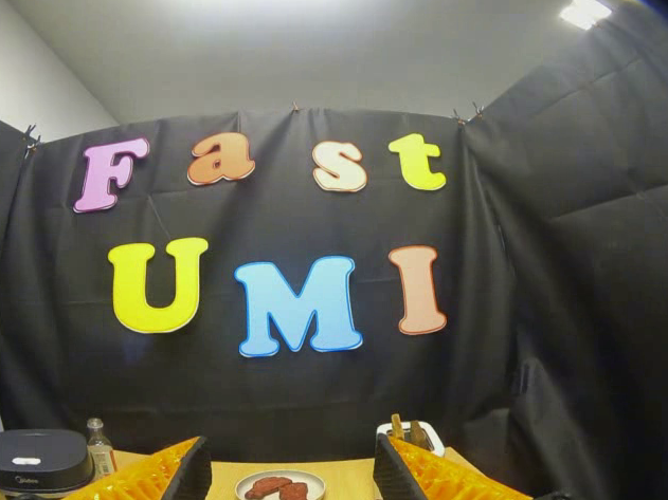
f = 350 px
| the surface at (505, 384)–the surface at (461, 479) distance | 1.069 m |
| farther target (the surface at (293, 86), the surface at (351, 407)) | the surface at (293, 86) |
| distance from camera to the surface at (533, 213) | 0.961 m |
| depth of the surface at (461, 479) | 0.086 m |
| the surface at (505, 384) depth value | 0.931 m |
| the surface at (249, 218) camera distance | 1.085 m |
